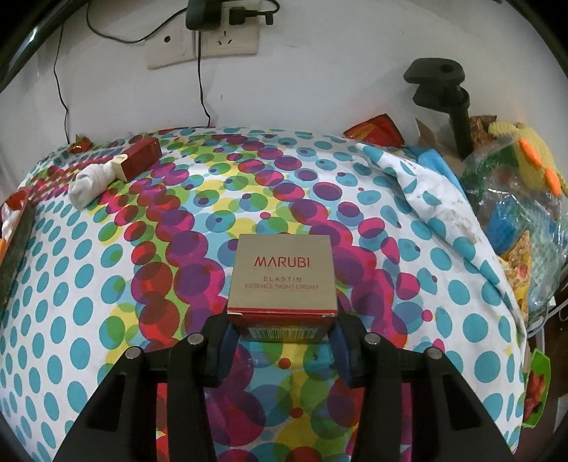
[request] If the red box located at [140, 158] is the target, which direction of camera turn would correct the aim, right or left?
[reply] left
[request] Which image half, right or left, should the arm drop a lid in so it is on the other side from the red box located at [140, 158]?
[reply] right
